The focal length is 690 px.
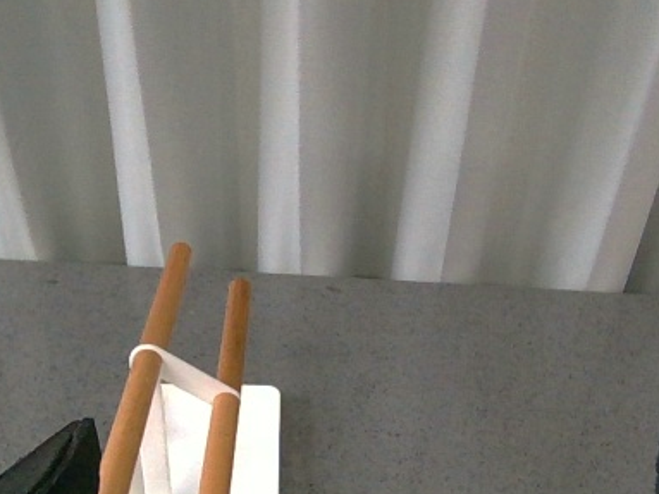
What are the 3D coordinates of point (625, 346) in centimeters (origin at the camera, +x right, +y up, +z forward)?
(27.0, -9.1, 62.7)

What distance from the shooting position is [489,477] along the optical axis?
0.466 meters

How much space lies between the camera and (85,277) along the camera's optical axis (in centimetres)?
69.4

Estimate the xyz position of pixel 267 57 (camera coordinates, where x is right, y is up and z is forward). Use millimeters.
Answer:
(-54, 161, 603)

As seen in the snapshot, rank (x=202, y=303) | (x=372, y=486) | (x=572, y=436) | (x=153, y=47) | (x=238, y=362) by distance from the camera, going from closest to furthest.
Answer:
(x=238, y=362) < (x=372, y=486) < (x=572, y=436) < (x=153, y=47) < (x=202, y=303)

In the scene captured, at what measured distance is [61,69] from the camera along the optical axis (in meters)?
0.639

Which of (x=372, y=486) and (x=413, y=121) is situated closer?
(x=372, y=486)

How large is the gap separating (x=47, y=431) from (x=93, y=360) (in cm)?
9.0

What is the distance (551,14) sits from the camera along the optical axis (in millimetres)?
603

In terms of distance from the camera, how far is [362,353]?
1.958 ft

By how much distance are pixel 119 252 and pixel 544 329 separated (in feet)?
1.441

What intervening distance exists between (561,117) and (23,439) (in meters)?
0.533

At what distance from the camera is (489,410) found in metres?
0.532

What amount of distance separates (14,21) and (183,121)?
0.543ft

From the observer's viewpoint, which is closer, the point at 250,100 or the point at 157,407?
the point at 157,407

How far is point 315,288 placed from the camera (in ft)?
2.300

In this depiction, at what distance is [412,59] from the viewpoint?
0.621 meters

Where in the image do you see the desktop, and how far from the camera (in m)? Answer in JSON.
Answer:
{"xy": [484, 469], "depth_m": 0.475}
